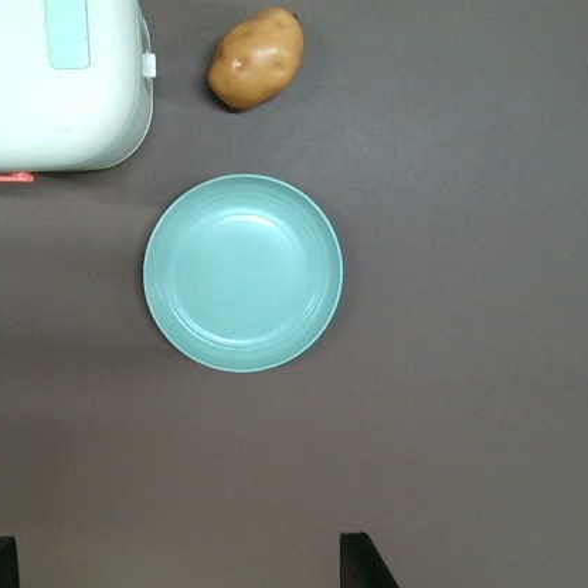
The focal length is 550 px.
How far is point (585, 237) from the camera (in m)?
0.557
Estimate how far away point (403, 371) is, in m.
0.594
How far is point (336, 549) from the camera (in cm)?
65.1
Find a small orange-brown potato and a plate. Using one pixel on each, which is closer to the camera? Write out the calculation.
Small orange-brown potato: at (258, 55), depth ~ 46.1 cm
Plate: at (242, 262), depth ~ 55.5 cm
Compare the depths: 46.1 < 55.5
Closer to the camera: small orange-brown potato
